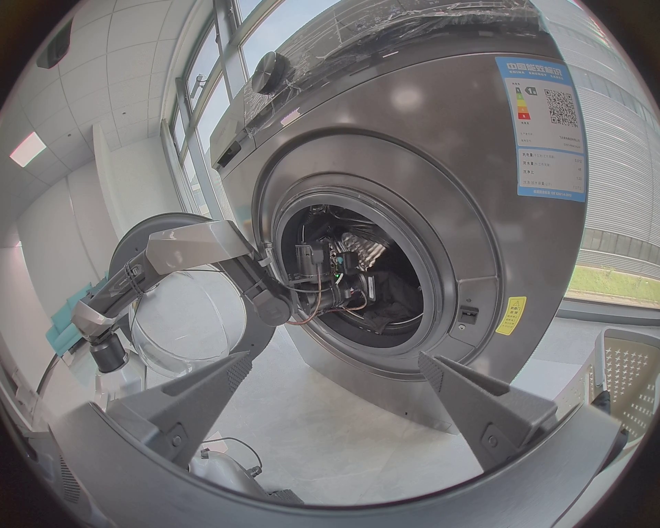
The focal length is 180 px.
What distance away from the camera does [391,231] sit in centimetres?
18.6

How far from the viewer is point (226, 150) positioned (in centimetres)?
27.9

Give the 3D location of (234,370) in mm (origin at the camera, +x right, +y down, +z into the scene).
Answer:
(-49, 55, 76)

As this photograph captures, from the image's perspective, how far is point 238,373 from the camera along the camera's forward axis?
0.079 metres

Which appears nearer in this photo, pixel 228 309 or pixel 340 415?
pixel 228 309

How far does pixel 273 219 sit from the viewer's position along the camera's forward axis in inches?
12.71

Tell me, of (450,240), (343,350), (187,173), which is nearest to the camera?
(450,240)

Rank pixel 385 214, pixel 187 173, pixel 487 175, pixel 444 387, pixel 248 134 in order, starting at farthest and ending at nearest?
pixel 187 173 → pixel 248 134 → pixel 385 214 → pixel 487 175 → pixel 444 387

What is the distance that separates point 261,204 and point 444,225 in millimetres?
302

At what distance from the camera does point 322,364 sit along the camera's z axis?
0.548 meters

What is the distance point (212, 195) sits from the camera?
6.509 ft

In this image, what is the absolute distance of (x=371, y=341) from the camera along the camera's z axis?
1.148 ft

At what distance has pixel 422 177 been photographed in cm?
14.0

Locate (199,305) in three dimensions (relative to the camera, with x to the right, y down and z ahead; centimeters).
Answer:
(-28.9, 9.2, 33.4)

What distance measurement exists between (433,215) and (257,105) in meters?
0.268

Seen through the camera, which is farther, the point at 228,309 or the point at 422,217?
the point at 228,309

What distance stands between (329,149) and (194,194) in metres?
3.378

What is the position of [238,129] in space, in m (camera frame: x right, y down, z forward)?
(-0.154, -0.222, 0.232)

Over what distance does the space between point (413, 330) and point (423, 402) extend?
0.189 metres

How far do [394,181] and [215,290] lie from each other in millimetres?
394

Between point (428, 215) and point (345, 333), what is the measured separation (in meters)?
0.318

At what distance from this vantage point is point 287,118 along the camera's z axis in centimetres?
18.0

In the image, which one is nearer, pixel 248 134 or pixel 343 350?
pixel 248 134
